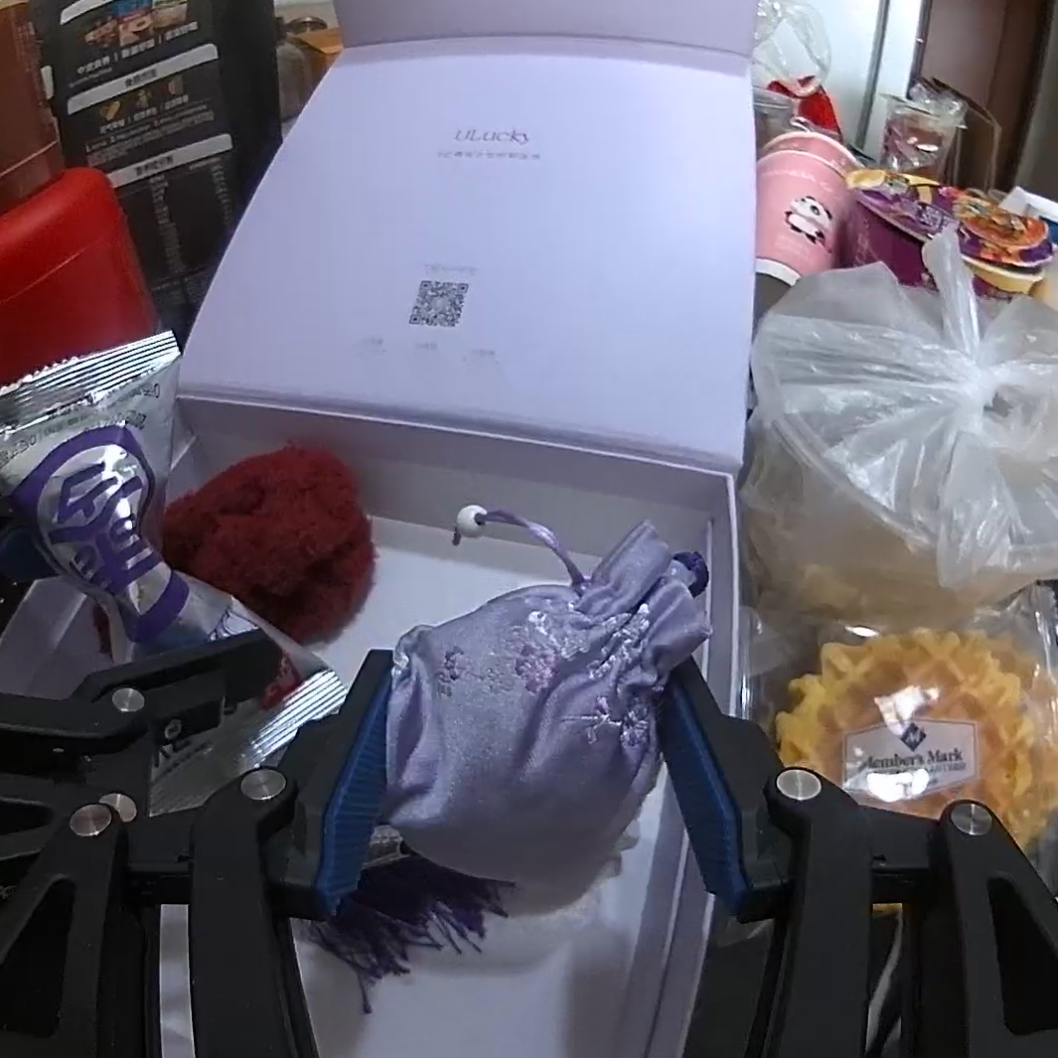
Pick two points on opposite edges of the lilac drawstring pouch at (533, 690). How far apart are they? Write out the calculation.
Real size ≈ 4.8 cm
Edge pixels: (400, 639), (655, 737)
Size in the image = sqrt((655 - 400)^2 + (737 - 639)^2) = 273 px
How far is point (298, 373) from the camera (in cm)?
21.2
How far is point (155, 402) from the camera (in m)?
0.137
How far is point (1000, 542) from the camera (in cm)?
13.2
